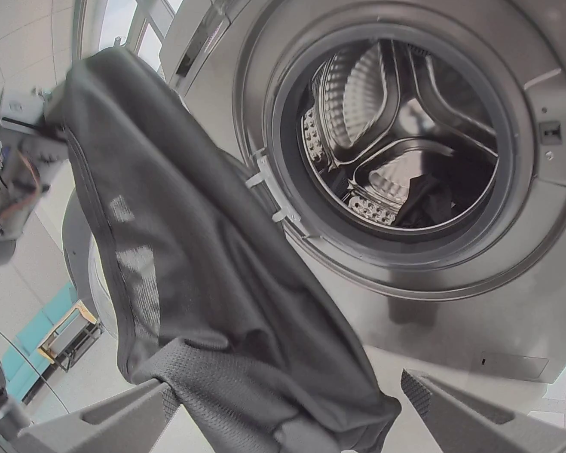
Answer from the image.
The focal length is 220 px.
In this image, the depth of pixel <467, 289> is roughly 0.245 m.
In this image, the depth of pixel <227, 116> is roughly 0.363 m.
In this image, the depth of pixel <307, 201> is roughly 0.380 m.
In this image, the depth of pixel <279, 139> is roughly 0.327 m.
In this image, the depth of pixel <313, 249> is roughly 0.432 m.
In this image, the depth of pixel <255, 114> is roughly 0.331 m.
